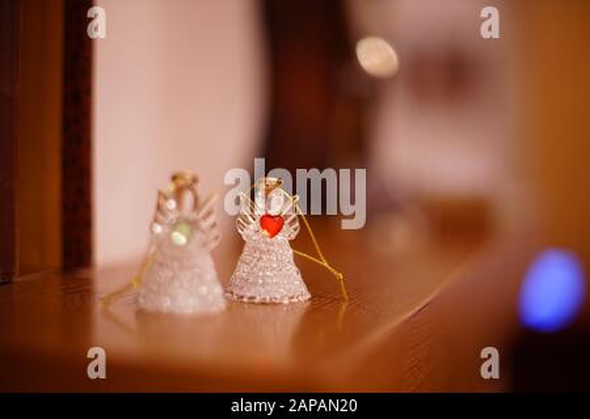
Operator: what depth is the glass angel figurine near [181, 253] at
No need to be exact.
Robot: Its depth is about 39 cm.
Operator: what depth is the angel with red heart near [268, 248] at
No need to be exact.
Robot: Its depth is about 42 cm.
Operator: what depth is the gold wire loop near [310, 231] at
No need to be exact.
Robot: Its depth is about 41 cm.
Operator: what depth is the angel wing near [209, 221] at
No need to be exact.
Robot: Its depth is about 40 cm.
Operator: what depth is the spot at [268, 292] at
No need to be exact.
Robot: Its depth is about 41 cm.
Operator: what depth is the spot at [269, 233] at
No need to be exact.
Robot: Its depth is about 42 cm.
